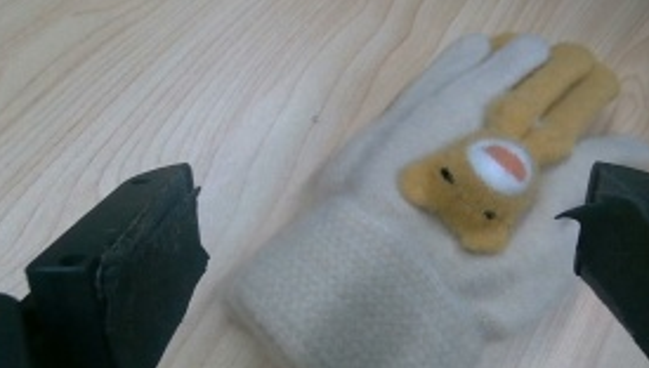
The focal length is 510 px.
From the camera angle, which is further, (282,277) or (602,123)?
(602,123)

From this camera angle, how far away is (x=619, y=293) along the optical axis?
86mm

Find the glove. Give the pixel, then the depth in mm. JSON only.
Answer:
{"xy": [411, 263], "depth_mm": 158}

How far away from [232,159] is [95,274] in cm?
14.9

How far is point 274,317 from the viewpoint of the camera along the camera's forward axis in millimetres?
161

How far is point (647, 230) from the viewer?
0.261ft

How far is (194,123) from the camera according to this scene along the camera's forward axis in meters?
0.23

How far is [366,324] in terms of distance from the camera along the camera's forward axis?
0.503 feet

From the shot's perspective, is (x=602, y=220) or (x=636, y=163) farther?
(x=636, y=163)

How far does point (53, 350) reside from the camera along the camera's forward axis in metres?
0.07

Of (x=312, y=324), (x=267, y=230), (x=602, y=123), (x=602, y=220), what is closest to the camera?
(x=602, y=220)

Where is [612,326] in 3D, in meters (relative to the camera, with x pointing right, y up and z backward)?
(0.117, -0.058, -0.198)

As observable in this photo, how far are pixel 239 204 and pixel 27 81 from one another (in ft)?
0.35

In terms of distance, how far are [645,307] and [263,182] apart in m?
0.16

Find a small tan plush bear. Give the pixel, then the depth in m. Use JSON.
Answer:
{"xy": [501, 152], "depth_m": 0.160}

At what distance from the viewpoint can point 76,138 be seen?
0.711 feet

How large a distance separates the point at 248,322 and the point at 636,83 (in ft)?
0.76

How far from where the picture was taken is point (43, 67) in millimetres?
231

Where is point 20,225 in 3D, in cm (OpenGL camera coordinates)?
(-11.3, -1.6, -19.8)
